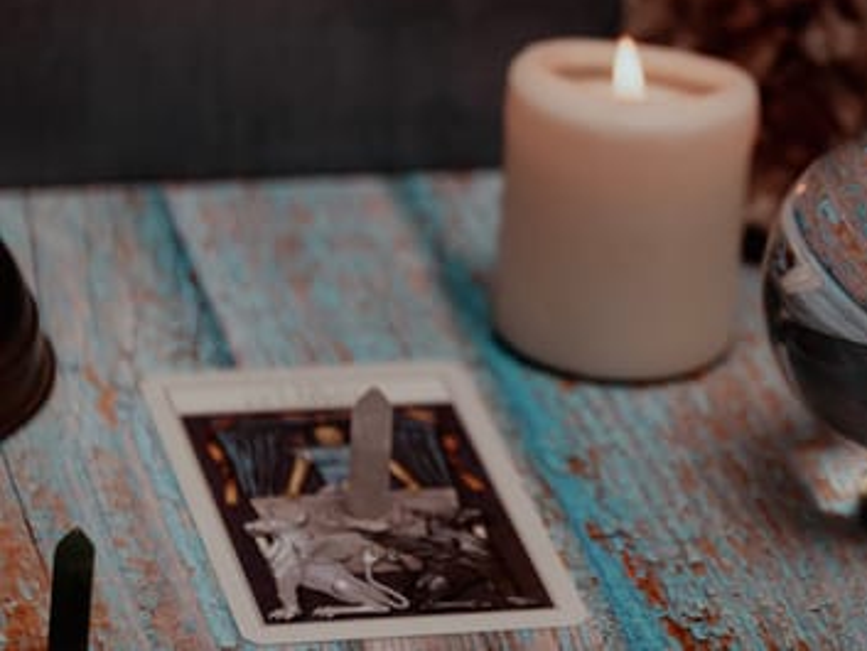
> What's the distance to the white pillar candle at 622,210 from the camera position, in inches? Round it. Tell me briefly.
The estimated depth of the white pillar candle at 622,210 from the camera is 33 in.
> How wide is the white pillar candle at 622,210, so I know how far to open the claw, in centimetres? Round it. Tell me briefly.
To fit around the white pillar candle at 622,210, the fingers should spread 6 cm.
